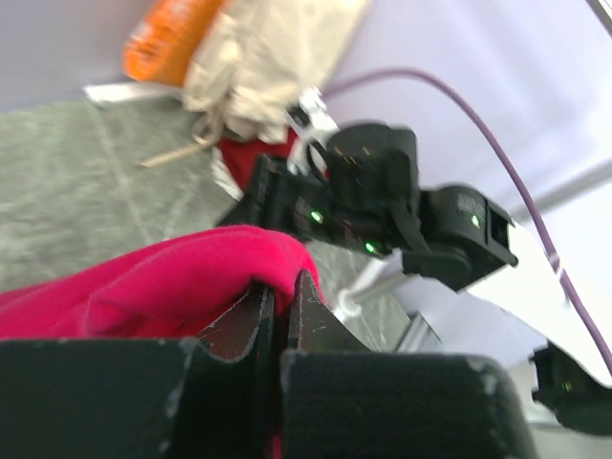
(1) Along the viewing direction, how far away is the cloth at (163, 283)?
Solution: 4.8 inches.
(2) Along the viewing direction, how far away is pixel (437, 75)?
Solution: 25.1 inches.
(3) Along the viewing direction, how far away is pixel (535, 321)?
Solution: 13.1 inches.
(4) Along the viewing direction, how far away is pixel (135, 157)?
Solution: 23.8 inches.
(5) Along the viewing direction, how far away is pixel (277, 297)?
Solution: 4.3 inches.
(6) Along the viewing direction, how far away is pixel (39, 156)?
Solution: 20.3 inches.
